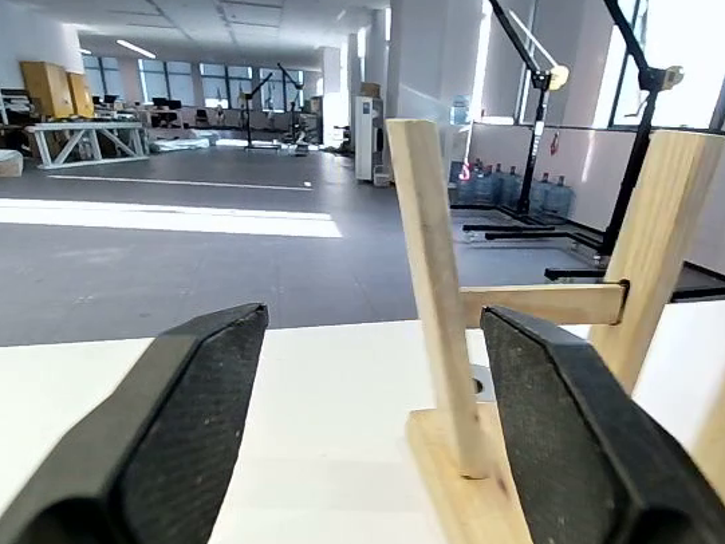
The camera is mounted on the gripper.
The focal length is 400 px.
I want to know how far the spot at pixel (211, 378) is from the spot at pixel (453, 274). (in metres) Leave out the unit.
0.143
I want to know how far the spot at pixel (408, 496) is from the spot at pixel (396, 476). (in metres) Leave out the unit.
0.018
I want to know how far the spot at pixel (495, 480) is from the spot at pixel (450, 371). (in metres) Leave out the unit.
0.099
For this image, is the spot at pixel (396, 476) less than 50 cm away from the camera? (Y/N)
Y
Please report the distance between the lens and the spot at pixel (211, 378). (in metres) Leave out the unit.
0.073
